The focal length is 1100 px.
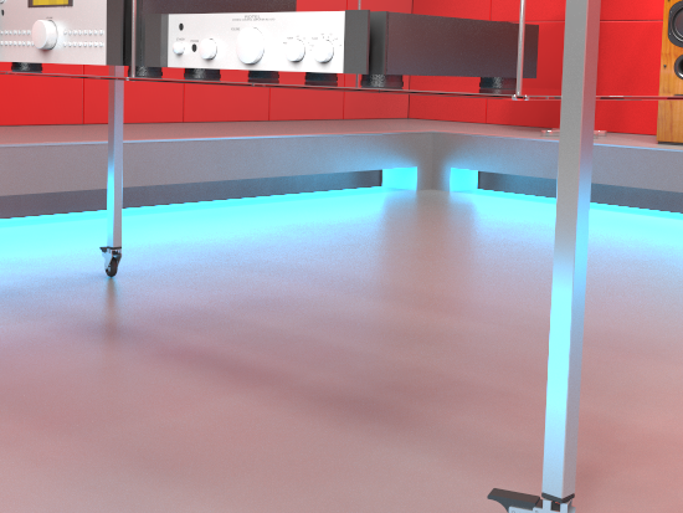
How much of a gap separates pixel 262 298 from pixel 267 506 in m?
1.13

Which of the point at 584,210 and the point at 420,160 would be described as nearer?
the point at 584,210

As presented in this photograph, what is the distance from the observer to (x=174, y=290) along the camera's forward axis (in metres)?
2.46

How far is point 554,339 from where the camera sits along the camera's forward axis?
3.68 feet

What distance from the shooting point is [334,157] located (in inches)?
166

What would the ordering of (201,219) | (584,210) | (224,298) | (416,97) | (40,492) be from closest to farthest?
(584,210) < (40,492) < (224,298) < (201,219) < (416,97)

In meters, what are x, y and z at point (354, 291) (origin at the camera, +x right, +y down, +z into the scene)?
(0.03, 0.08, 2.51)

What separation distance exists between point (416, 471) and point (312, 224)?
2177 millimetres

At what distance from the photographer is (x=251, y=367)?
1863 millimetres

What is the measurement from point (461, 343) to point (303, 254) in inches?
38.8

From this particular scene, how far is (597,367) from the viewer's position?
1.93 m

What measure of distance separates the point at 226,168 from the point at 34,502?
103 inches

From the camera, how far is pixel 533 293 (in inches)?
100

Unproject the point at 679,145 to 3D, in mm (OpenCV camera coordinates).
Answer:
(1275, -417, 4136)

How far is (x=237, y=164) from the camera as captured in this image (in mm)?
3871

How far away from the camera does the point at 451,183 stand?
4.62 metres

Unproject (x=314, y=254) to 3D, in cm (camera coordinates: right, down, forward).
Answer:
(-7, -1, 299)

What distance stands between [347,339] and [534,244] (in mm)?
1354

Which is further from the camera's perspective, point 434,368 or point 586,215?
point 434,368

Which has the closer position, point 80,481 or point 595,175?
point 80,481

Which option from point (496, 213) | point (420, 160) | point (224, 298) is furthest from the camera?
point (420, 160)

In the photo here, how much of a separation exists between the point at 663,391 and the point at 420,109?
158 inches

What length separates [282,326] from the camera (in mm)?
2159
